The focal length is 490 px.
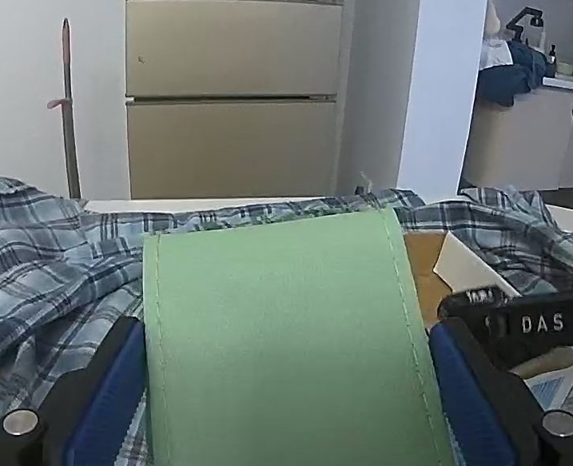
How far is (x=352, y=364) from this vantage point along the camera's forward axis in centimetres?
11.3

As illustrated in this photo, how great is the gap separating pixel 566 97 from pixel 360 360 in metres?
1.734

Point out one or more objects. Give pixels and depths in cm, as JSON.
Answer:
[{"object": "flat green pouch", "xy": [299, 408], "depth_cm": 10.8}, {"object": "cardboard box", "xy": [431, 264], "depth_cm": 41.6}]

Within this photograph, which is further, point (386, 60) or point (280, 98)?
point (386, 60)

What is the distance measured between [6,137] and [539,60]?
1.804 meters

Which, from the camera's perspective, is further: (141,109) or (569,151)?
(569,151)

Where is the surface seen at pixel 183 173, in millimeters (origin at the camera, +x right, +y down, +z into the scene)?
(-256, -147, 1195)

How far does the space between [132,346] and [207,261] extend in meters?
0.031

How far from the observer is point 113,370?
95 mm

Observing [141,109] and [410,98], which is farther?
[410,98]

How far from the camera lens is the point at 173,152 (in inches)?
45.95

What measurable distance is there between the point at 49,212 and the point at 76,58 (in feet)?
3.937

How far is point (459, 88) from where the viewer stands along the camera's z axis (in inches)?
54.19

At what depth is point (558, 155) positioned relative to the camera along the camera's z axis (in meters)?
1.588

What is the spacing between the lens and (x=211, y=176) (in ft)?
3.982

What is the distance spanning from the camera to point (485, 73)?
1400 mm

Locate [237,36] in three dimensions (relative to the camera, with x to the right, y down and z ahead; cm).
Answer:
(-11.5, -45.8, 108.2)

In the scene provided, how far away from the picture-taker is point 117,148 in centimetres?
144.1
